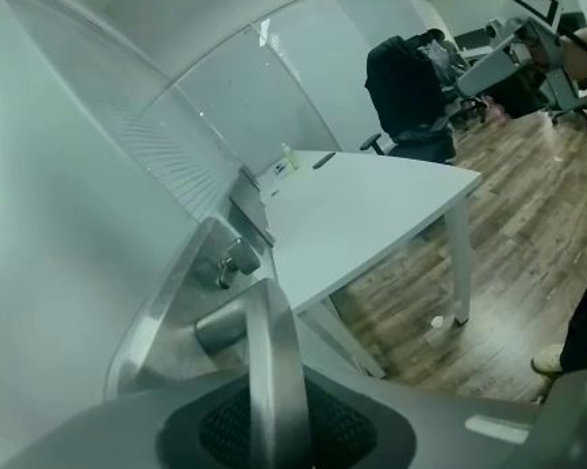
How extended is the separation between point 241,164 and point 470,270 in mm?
2064

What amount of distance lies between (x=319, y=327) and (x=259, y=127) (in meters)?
2.367

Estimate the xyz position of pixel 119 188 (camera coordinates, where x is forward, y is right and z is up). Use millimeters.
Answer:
(239, -250, 75)

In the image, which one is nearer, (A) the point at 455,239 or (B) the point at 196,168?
(A) the point at 455,239

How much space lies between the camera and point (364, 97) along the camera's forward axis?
233.9cm

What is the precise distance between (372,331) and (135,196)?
1170 millimetres

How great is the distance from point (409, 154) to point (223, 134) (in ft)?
6.389

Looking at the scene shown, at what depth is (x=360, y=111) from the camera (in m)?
2.396

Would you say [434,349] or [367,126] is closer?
[434,349]

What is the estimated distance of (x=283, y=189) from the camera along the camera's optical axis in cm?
127.0

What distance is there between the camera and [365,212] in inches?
22.40

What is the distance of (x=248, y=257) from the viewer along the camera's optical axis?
5.69 inches

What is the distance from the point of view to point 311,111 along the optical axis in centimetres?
232.2

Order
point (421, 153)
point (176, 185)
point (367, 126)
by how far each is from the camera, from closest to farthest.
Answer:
point (176, 185), point (421, 153), point (367, 126)

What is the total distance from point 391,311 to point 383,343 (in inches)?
7.64

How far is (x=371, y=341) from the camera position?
3.179ft

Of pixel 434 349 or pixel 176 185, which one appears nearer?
pixel 176 185

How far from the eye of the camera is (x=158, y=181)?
357 millimetres

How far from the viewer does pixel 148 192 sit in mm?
302

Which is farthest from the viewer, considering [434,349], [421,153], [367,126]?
[367,126]

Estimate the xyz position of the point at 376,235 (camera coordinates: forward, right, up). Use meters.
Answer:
(0.469, 0.198, 0.000)

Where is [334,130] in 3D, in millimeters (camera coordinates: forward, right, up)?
(2442, 519, 1308)

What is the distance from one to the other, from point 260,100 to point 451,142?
1986mm
